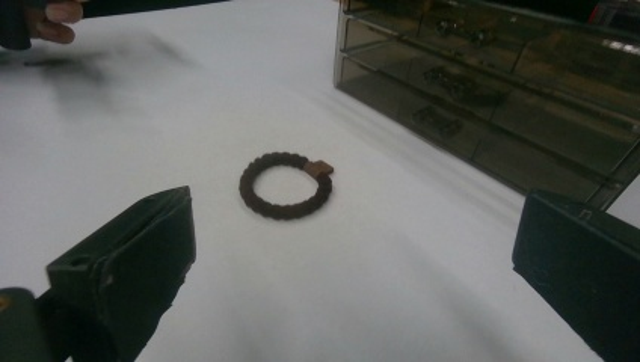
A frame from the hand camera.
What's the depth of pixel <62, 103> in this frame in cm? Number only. 28.3
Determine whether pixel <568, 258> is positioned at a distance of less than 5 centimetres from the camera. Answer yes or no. No
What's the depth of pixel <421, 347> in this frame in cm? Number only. 14.4
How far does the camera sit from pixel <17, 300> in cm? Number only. 5.1
